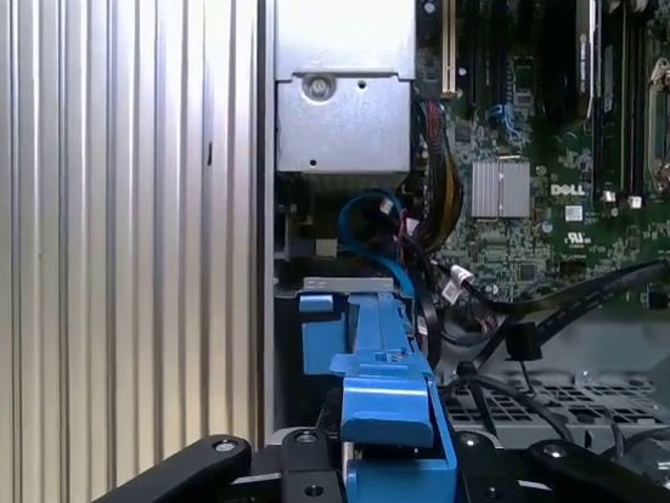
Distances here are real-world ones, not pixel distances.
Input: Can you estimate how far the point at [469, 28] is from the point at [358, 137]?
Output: 200 millimetres
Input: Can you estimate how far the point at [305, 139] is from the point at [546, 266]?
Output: 236 millimetres
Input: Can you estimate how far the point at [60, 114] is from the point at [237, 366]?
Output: 253 millimetres
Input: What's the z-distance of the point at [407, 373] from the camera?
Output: 126 millimetres
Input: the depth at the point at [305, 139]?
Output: 225 millimetres
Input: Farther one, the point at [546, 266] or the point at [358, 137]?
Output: the point at [546, 266]
